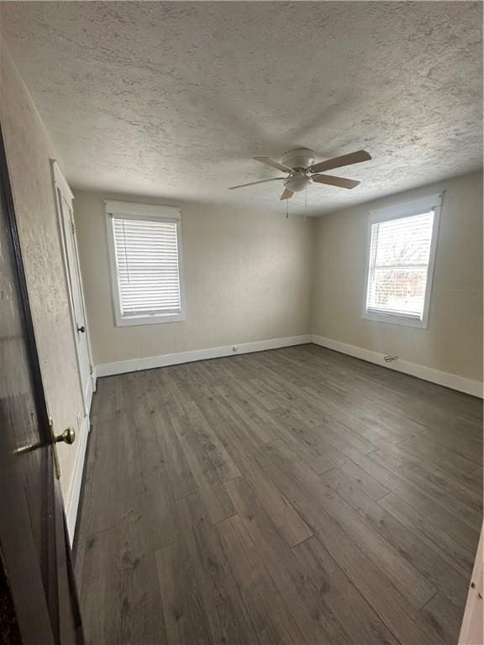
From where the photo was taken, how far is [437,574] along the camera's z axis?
124 centimetres

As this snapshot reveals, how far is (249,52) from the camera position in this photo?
50.2 inches

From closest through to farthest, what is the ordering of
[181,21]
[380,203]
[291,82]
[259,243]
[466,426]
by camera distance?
[181,21] → [291,82] → [466,426] → [380,203] → [259,243]

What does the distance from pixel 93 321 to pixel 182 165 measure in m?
2.36

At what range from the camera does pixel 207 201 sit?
3832 mm

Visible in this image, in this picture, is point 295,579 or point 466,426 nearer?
point 295,579

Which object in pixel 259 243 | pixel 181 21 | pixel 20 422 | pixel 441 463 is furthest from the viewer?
pixel 259 243

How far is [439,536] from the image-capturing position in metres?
1.42

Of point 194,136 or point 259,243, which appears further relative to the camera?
point 259,243

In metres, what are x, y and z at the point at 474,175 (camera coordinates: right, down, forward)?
(2.59, -1.64, 2.83)

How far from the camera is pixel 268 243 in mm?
4637

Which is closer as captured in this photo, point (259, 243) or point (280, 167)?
point (280, 167)

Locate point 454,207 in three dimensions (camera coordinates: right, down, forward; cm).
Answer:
(252, -137, 302)

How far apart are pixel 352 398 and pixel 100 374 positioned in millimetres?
3357

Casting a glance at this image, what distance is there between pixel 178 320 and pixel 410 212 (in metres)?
3.66

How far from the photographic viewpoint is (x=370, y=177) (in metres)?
2.94

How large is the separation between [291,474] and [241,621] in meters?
0.88

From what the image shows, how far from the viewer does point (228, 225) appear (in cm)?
422

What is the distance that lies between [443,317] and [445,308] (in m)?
0.11

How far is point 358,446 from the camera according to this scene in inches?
85.0

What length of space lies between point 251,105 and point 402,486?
2753 millimetres

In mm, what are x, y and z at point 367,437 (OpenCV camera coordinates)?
(1126, 1028, 2279)

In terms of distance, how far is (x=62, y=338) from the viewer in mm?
1823
